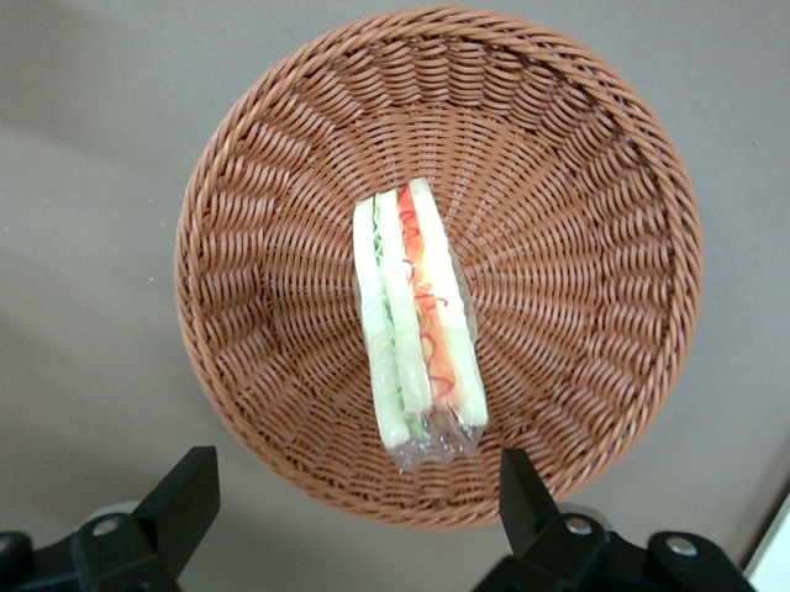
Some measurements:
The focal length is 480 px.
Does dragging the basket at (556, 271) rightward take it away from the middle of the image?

yes

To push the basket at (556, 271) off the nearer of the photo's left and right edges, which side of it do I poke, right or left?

left

